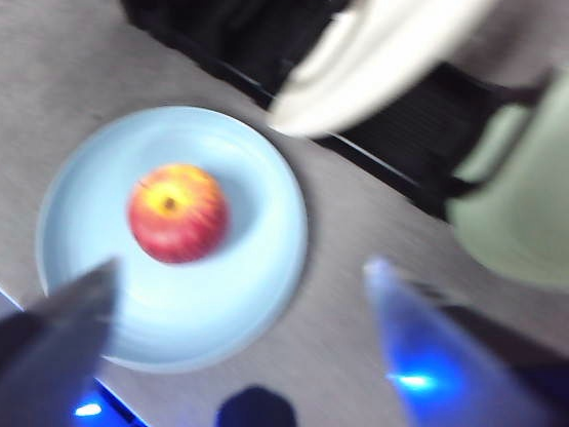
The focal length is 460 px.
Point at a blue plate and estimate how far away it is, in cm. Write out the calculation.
Position in the image: (185, 316)
Endpoints: (88, 141), (263, 331)
Apparent size = sqrt((263 - 88)^2 + (331 - 141)^2) = 258 px
Actual size ≈ 19.8 cm
Distance from the camera = focal length * actual size / apparent size = 460 * 19.8 / 258 = 35.3 cm
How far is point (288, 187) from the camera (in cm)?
35.4
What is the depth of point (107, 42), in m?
0.42
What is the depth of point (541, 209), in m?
0.31
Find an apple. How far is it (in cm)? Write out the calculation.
Position in the image: (177, 205)
Endpoints: (131, 231), (223, 196)
Apparent size = sqrt((223 - 131)^2 + (231 - 196)^2) = 98 px
Actual size ≈ 6.5 cm
Distance from the camera = focal length * actual size / apparent size = 460 * 6.5 / 98 = 30.5 cm
